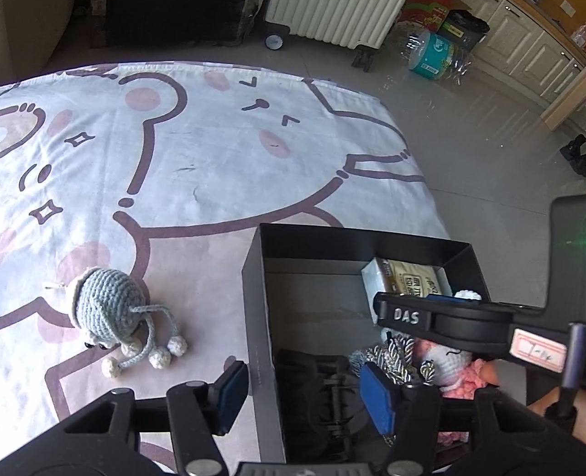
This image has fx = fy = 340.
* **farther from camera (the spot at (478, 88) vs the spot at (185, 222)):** The spot at (478, 88)
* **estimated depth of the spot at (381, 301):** 181 millimeters
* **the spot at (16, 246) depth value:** 231 millimeters
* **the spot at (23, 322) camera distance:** 201 millimeters
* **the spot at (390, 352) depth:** 239 millimeters
